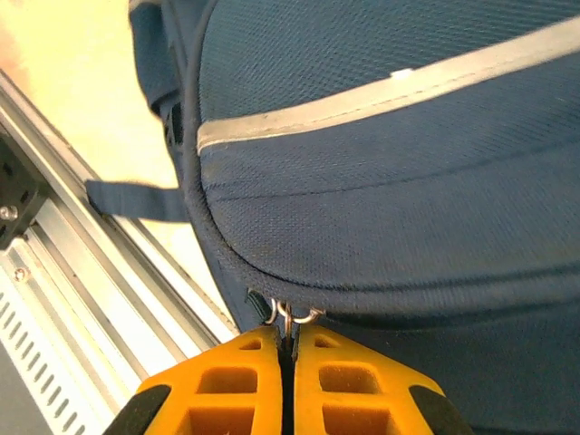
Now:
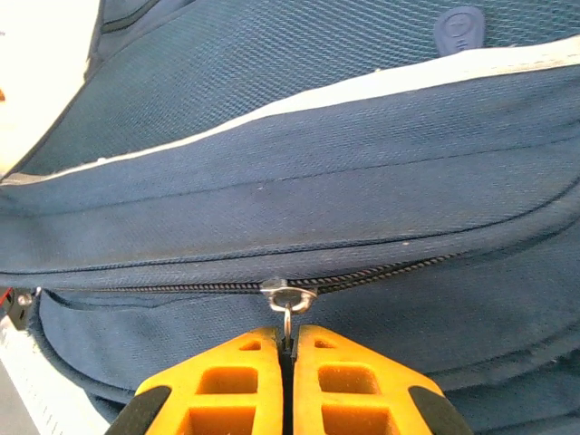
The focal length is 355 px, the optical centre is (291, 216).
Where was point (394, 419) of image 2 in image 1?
on the gripper
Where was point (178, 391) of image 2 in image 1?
on the gripper
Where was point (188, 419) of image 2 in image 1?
on the gripper
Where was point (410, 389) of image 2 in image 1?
on the gripper
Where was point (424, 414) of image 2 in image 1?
on the gripper
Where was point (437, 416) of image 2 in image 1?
on the gripper
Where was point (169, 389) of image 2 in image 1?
on the gripper
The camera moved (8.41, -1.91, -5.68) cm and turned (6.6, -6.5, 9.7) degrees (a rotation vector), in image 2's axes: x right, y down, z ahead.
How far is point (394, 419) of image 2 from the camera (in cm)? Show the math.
In image 1: it moves with the camera, so can't triangulate
Depth by eye ≈ 5.6 cm
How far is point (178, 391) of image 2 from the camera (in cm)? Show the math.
In image 1: it moves with the camera, so can't triangulate
Depth by eye ≈ 6.1 cm
